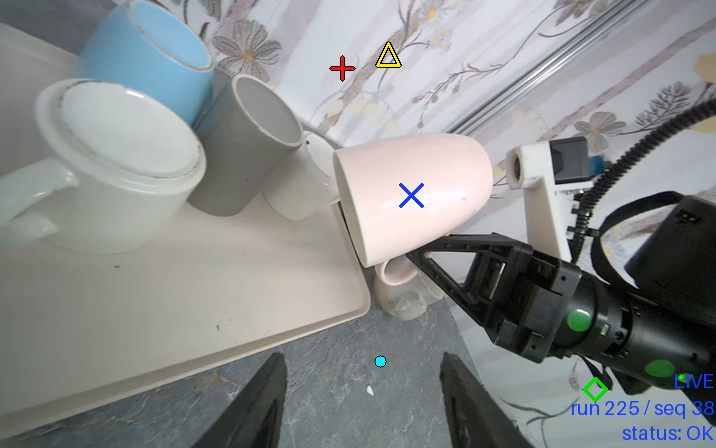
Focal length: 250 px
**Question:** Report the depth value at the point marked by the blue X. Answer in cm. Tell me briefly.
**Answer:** Somewhere near 15.1 centimeters.

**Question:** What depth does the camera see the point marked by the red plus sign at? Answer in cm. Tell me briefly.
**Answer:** 53.0 centimeters.

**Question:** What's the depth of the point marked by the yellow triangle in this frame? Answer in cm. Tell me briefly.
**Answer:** It's roughly 54.4 centimeters from the lens.

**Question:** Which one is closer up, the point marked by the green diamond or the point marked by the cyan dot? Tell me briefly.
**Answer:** That would be the point marked by the cyan dot.

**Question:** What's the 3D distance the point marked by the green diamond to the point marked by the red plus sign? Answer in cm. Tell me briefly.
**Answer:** About 87.7 centimeters.

